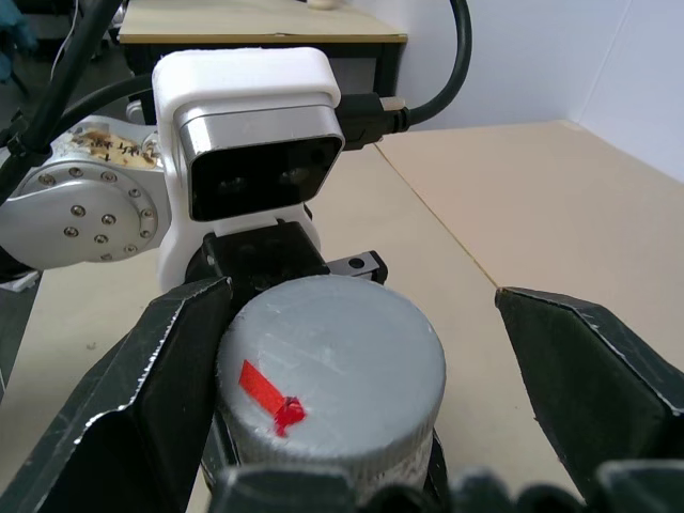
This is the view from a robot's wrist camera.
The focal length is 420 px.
Query: The lid seen at [330, 369] — depth in cm? No need to be exact.
Result: 8
Query: Camera-to-point [260, 260] range in cm? No need to be exact.
Result: 14
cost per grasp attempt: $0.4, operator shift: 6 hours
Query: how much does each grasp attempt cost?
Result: each grasp attempt costs $0.4.
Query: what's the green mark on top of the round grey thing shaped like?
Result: the mark is actually red, not green, and it's a short strip with a smudgy blob at one end.
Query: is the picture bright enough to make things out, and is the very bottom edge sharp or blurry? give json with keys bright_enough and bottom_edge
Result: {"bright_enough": true, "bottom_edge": "blurry"}
Query: distance between point [202, 428] and point [554, 389] in cm? No need to be exact.
Result: 6
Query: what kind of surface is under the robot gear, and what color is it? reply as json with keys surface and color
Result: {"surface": "tabletop", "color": "beige"}
